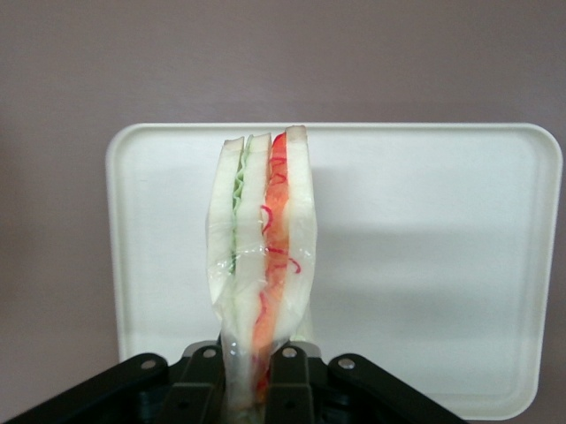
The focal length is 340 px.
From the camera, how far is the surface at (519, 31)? 27.5 cm
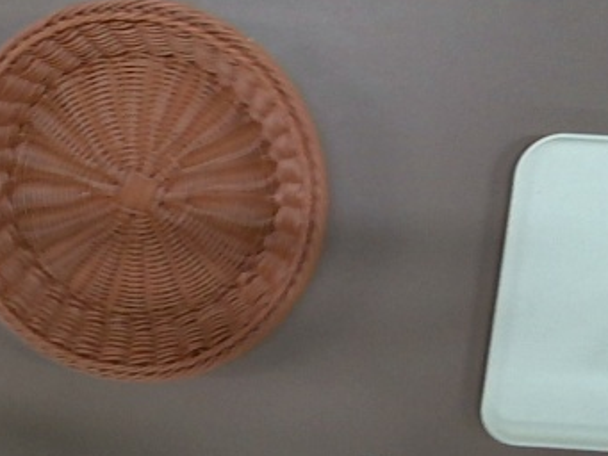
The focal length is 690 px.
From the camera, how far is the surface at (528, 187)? 57.9 cm
